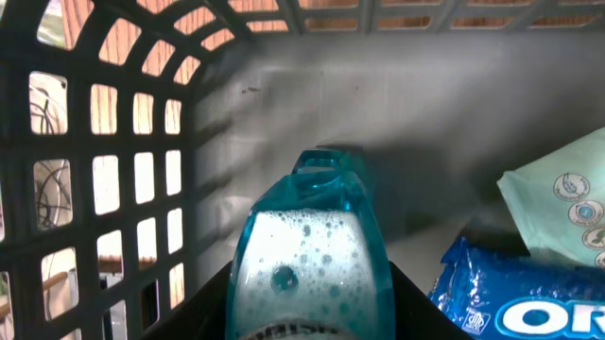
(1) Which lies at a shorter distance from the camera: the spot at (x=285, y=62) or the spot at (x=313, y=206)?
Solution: the spot at (x=313, y=206)
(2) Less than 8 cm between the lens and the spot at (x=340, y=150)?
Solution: no
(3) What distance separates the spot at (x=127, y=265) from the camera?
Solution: 14.7 cm
